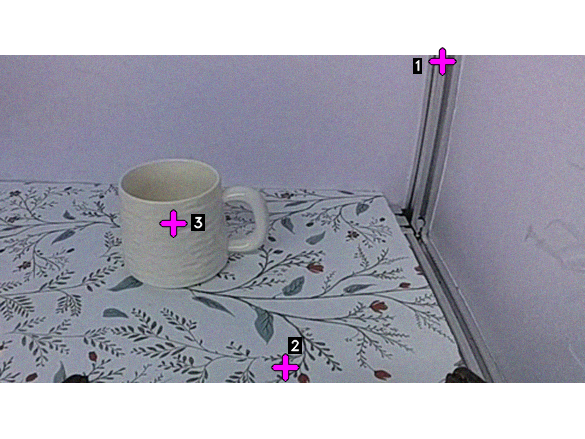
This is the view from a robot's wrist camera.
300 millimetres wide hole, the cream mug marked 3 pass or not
Yep
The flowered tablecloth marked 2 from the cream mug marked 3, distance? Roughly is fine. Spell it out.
One hundred thirty-nine millimetres
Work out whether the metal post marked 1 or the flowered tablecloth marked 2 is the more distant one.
The metal post
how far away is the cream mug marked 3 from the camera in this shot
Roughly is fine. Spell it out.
Three hundred sixteen millimetres
